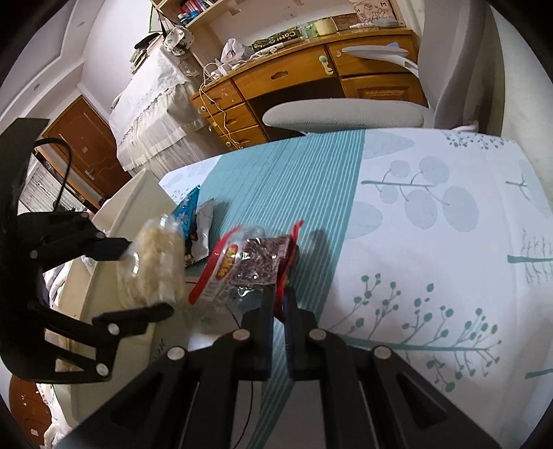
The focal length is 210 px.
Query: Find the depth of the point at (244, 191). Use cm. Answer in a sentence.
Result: The point at (244, 191) is at a depth of 23.6 centimetres.
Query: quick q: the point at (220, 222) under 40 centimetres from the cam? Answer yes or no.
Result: Yes
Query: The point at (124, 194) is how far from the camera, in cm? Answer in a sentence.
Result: Looking through the camera, the point at (124, 194) is about 25.0 centimetres away.
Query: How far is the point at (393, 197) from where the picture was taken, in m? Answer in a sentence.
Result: The range from the camera to the point at (393, 197) is 0.147 metres.
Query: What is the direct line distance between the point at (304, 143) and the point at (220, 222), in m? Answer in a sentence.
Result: The distance separating the point at (304, 143) and the point at (220, 222) is roughly 0.138 metres.
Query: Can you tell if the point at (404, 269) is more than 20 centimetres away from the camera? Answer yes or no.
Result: No
